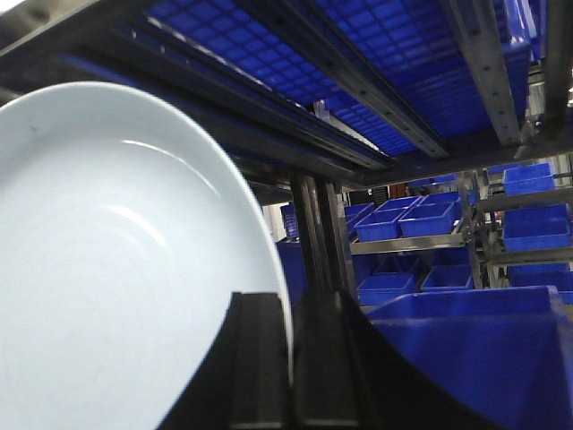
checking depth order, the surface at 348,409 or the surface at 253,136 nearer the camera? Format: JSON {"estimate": "surface at 348,409"}
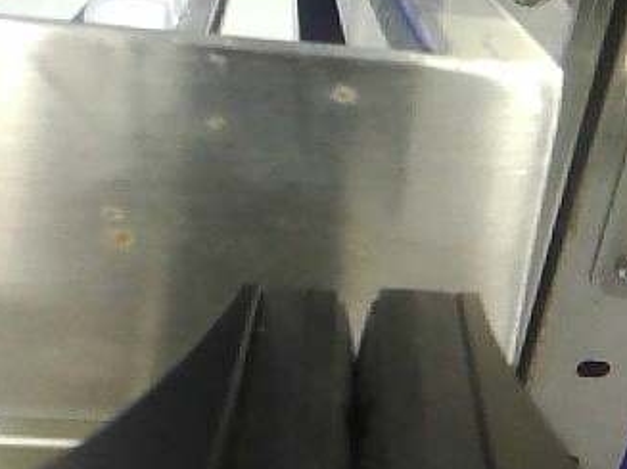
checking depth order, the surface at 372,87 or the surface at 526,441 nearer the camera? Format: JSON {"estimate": "surface at 526,441"}
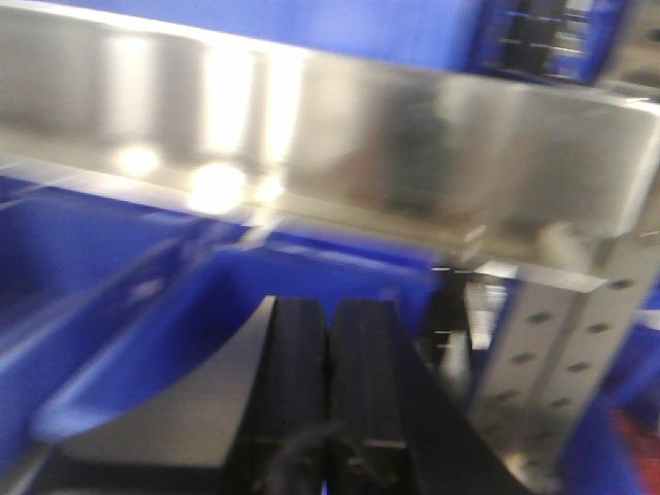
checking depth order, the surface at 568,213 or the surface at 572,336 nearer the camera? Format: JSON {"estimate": "surface at 568,213"}
